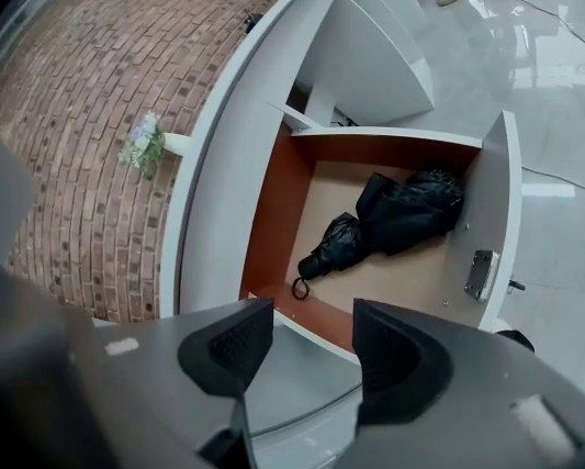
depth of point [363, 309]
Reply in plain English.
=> Point [363, 309] sits about 0.077 meters away.
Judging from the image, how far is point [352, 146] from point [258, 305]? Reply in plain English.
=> Around 0.250 meters.
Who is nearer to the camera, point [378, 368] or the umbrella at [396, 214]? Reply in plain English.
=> Point [378, 368] sits closer.
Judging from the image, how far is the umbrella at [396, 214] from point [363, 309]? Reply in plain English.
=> They're about 0.134 meters apart.
